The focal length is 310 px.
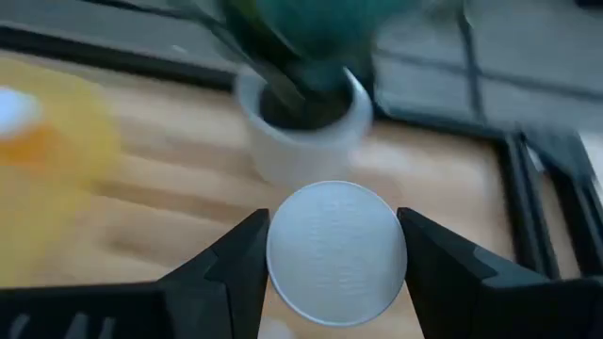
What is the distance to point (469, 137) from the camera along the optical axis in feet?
1.048

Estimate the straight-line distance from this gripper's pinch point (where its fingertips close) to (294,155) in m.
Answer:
0.130

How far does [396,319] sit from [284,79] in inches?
7.30

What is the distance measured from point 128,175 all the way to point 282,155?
14.4 cm

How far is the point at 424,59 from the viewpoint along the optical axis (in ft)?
1.228

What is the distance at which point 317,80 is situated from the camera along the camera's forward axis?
0.643ft

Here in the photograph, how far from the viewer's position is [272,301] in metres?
0.223

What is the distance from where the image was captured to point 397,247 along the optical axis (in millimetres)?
89

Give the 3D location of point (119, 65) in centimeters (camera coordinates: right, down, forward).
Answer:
(-20.9, -11.6, 33.2)

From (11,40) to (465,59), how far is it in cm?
52.3

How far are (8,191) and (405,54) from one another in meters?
0.420

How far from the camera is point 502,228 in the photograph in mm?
267

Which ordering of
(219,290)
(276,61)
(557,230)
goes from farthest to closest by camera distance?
(557,230) > (276,61) > (219,290)

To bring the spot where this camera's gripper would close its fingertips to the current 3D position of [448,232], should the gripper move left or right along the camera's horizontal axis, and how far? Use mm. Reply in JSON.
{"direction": "right", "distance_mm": 28}

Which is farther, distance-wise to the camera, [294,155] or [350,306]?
[294,155]

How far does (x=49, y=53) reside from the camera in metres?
0.337

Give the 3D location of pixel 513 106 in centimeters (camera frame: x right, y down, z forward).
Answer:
(21.9, -6.9, 32.6)

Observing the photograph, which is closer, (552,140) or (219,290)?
(219,290)

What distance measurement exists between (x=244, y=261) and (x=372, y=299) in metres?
0.037

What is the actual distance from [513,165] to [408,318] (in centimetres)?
17.5

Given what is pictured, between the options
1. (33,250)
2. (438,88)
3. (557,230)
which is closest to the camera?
(33,250)

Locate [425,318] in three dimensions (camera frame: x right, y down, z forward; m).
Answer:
(0.032, 0.041, 0.085)

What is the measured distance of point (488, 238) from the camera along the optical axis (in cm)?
26.0

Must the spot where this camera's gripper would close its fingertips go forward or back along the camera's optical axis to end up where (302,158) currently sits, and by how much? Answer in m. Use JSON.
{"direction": "forward", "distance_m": 0.126}

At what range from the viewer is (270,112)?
23.1 cm

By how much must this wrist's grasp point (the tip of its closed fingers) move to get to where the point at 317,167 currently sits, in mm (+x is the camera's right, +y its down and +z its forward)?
(-4, -22, 140)

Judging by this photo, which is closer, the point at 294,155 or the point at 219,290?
the point at 219,290
